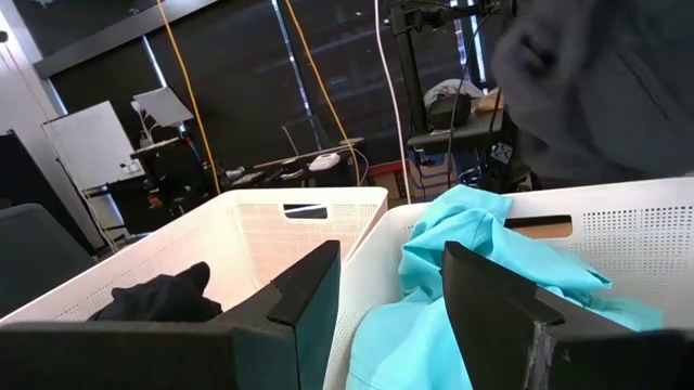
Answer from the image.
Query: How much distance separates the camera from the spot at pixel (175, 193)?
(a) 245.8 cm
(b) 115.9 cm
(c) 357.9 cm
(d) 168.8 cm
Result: a
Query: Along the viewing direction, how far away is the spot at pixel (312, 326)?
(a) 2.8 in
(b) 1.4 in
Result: a
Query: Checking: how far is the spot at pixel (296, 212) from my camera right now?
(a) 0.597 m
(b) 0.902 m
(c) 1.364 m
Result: a
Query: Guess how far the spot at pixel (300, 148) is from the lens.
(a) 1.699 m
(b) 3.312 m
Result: b
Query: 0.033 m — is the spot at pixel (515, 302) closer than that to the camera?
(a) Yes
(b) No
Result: b
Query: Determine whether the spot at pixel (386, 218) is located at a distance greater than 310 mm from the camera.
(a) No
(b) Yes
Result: b
